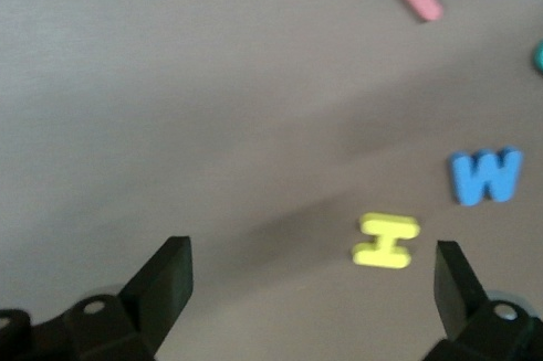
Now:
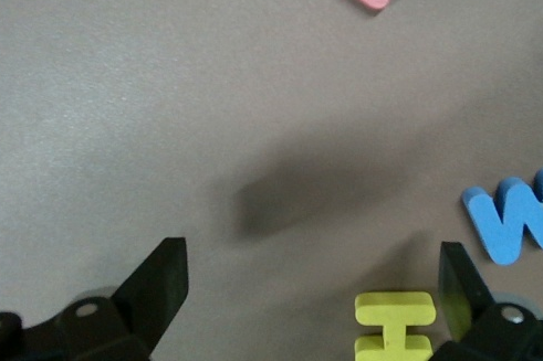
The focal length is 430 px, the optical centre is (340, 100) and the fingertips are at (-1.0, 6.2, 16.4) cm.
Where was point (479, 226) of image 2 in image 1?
[456, 177]
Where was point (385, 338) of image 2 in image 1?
[378, 244]
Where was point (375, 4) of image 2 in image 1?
[429, 17]
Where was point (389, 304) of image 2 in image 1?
[386, 221]
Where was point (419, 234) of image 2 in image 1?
[415, 177]
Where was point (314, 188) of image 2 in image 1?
[350, 133]
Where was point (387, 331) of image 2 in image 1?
[380, 240]
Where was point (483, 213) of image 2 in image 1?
[461, 169]
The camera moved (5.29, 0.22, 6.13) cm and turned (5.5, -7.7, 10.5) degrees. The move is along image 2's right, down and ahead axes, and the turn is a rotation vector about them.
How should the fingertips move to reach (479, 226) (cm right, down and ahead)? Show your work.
In image 1: (456, 177)
Lens distortion: small
With the camera's turn undone = (456, 177) rotated by (-5.5, 7.7, -10.5) degrees = (541, 195)
Shift in x = 541 - 479 = 62 px
Pixels from centre = 541 - 340 = 201 px
Depth = (focal length × move right - pixels from centre × move ahead) / shift = (430 × 5.29 - 201 × 6.13) / 62 = (2274.7 - 1232.13) / 62 = 1042.57 / 62 = 16.8 cm
Right of the camera = (x - centre x) × depth / focal length = (479 - 340) × 16.8 / 430 = 5.4 cm
Down from the camera = (y - centre y) × depth / focal length = (226 - 100) × 16.8 / 430 = 4.9 cm
Offset = (right, down, depth) - fingertips = (5.4, 4.9, 16.8) - (-1.0, 6.2, 16.4) = (6.4, -1.3, 0.4) cm
Between the fingers? no
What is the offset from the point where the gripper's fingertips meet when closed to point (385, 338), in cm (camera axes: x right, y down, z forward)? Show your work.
In image 1: (378, 244)
Lens distortion: small
With the camera's turn undone = (378, 244) rotated by (-5.5, 7.7, -10.5) degrees = (471, 280)
Shift in x = 471 - 385 = 86 px
Pixels from centre = 471 - 340 = 131 px
Depth = (focal length × move right - pixels from centre × move ahead) / shift = (430 × 5.29 - 131 × 6.13) / 86 = (2274.7 - 803.03) / 86 = 1471.67 / 86 = 17.1 cm
Right of the camera = (x - centre x) × depth / focal length = (385 - 340) × 17.1 / 430 = 1.8 cm
Down from the camera = (y - centre y) × depth / focal length = (338 - 100) × 17.1 / 430 = 9.5 cm
Offset = (right, down, depth) - fingertips = (1.8, 9.5, 17.1) - (-1.0, 6.2, 16.4) = (2.8, 3.3, 0.7) cm
Between the fingers? no
